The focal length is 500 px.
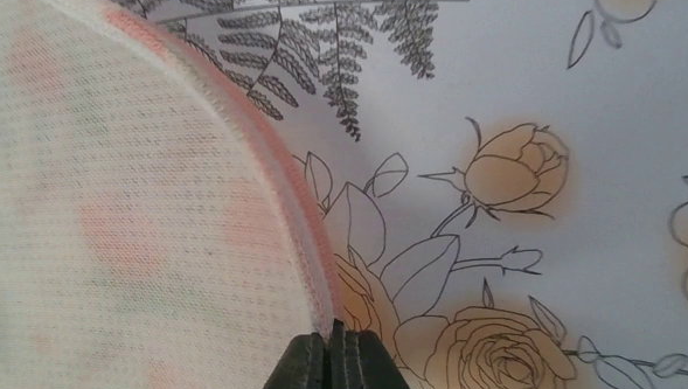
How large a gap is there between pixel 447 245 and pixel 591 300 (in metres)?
0.028

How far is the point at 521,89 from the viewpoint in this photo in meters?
0.094

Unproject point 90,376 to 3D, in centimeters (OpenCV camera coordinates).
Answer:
(-6.9, 5.0, 13.5)

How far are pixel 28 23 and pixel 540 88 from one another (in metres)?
0.130

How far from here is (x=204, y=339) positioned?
0.397 feet

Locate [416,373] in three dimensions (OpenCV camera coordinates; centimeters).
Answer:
(1.5, 3.7, 10.6)

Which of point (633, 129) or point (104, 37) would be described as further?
point (104, 37)

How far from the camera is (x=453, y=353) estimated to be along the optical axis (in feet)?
0.338

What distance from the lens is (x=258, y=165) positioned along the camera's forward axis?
4.31 inches

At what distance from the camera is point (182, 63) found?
0.371 feet

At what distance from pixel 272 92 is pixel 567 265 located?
7.0 centimetres

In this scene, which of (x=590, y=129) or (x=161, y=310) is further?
(x=161, y=310)

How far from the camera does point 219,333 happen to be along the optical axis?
0.392 feet

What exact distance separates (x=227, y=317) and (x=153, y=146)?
0.147 feet

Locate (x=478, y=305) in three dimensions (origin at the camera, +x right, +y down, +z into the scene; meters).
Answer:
(0.026, 0.022, 0.100)

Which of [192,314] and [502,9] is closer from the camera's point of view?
[502,9]

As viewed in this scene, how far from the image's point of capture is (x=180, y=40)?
11.7 centimetres

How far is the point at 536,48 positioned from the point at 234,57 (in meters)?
0.064

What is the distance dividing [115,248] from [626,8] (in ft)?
0.410

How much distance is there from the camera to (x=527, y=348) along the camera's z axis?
0.322 feet

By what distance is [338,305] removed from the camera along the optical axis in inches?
4.25
